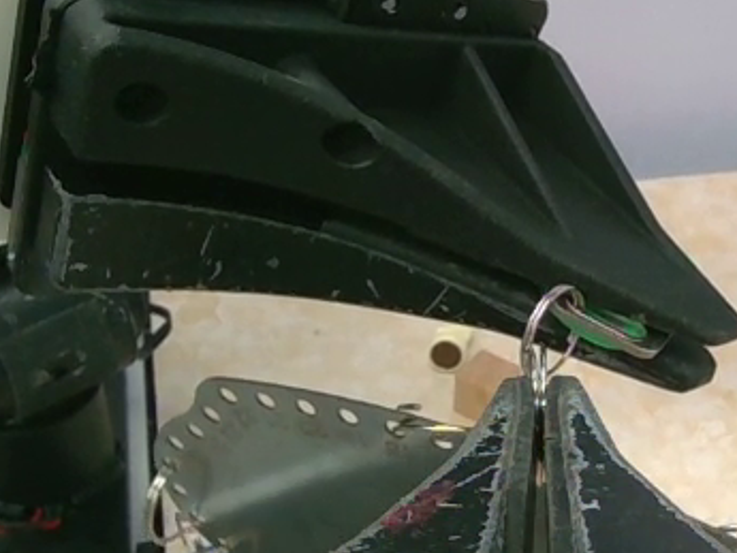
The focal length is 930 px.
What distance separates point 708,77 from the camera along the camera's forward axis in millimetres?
822

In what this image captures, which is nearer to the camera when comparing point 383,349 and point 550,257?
point 550,257

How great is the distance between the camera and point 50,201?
166mm

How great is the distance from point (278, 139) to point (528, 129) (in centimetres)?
6.1

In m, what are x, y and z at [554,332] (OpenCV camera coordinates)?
(0.035, 0.010, 0.169)

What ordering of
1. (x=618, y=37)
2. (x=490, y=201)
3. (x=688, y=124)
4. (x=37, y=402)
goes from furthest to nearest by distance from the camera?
(x=688, y=124)
(x=618, y=37)
(x=37, y=402)
(x=490, y=201)

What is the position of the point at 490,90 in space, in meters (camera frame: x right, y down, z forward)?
(0.025, -0.037, 0.185)

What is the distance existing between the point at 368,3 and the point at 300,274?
0.169 feet

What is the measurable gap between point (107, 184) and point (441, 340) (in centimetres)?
44.0

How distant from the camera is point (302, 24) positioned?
0.545 feet

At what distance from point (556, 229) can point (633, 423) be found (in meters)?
0.414

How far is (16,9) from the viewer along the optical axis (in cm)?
15.9

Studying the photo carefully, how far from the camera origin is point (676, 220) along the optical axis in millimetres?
747

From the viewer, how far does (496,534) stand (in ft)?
0.276

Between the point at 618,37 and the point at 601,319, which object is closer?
the point at 601,319

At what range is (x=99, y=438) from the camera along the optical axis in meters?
0.496

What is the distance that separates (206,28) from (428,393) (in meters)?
0.443

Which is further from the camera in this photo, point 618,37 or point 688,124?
point 688,124

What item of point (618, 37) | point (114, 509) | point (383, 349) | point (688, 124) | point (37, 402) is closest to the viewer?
point (37, 402)

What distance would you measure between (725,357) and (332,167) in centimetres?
50.9

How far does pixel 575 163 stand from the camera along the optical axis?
0.191 metres

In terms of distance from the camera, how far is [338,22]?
0.570 ft

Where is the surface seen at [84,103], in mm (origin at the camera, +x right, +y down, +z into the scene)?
(-41, -26, 150)
